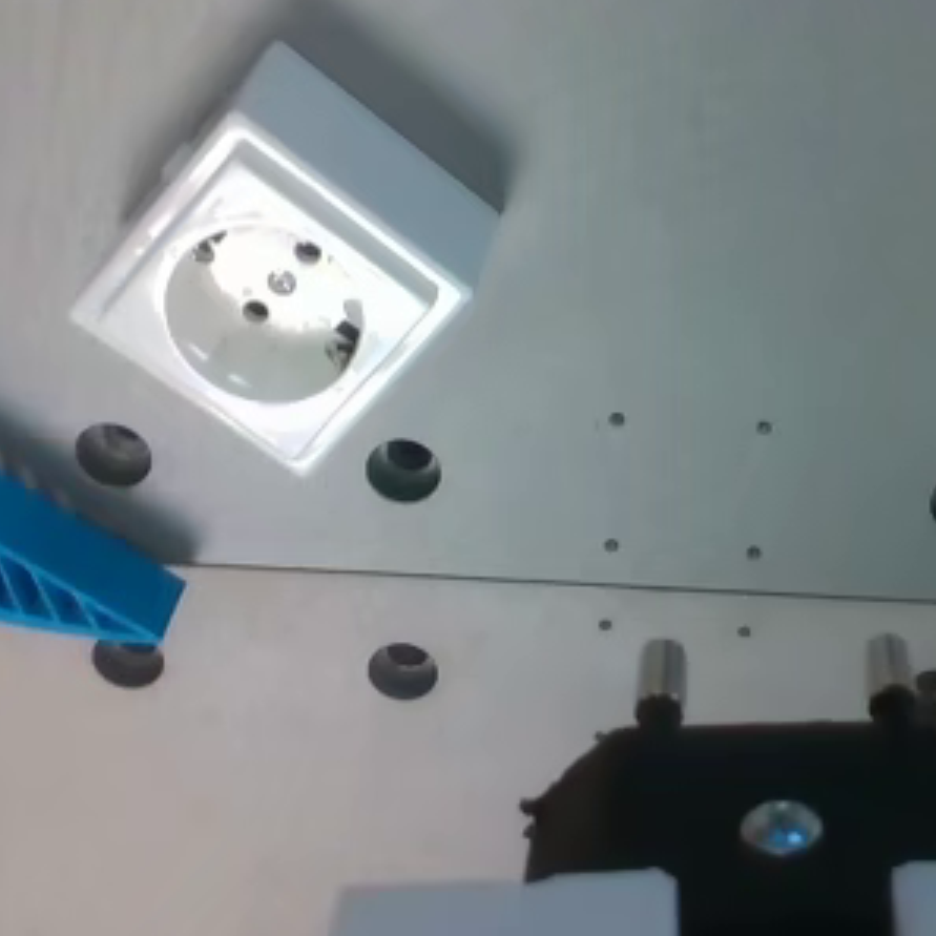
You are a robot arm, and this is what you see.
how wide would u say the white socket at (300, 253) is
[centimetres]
5.9
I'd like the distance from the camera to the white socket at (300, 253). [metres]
0.410
